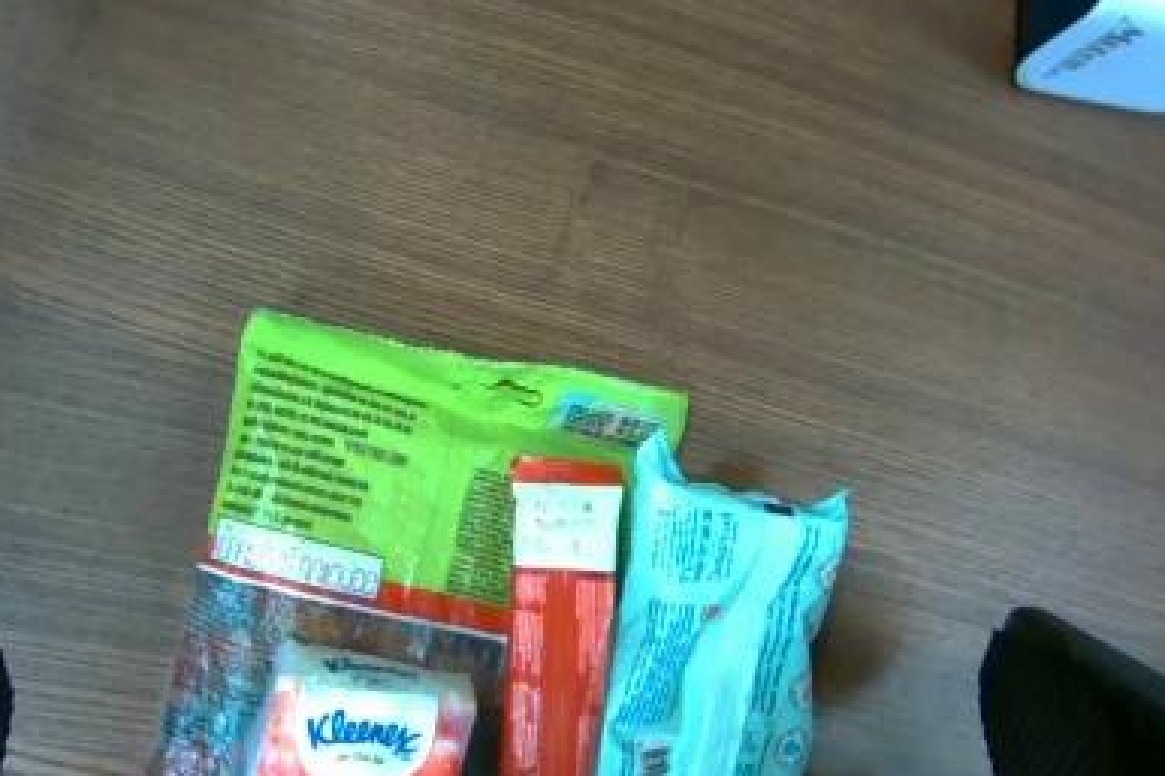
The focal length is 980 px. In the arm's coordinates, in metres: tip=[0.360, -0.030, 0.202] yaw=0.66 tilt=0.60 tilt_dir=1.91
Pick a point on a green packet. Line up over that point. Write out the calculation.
Green packet: pixel (381, 424)
Where the gripper would land: (352, 508)
Gap right in the image: about 0.008 m
Gap up in the image: about 0.024 m
Image right, in the arm's axes = (cos(yaw), sin(yaw)) = (cos(0.66), sin(0.66)) = (0.790, 0.613)
Image up, in the arm's axes = (-sin(yaw), cos(yaw)) = (-0.613, 0.790)
Move = gap right * image right + gap up * image up = 0.008 * (0.790, 0.613) + 0.024 * (-0.613, 0.790) = (-0.008, 0.024) m
Target = tip + move = (0.360, -0.030) + (-0.008, 0.024) = (0.352, -0.006) m
Length of the move = sqrt((-0.008)^2 + 0.024^2) = 0.025 m
Lined up before the move (within 0.02 m)? 0.025 >= 0.02, so no
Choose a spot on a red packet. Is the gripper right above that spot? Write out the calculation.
Red packet: pixel (568, 493)
Where the gripper would land: (352, 508)
Gap right in the image: about 0.063 m
Gap up in the image: about 0.004 m
Image right, in the arm's axes = (cos(yaw), sin(yaw)) = (cos(0.66), sin(0.66)) = (0.790, 0.613)
Image up, in the arm's axes = (-sin(yaw), cos(yaw)) = (-0.613, 0.790)
Move = gap right * image right + gap up * image up = 0.063 * (0.790, 0.613) + 0.004 * (-0.613, 0.790) = (0.047, 0.042) m
Target = tip + move = (0.360, -0.030) + (0.047, 0.042) = (0.407, 0.012) m
Length of the move = sqrt(0.047^2 + 0.042^2) = 0.063 m
Lined up (within 0.02 m)? 0.063 >= 0.02, so no
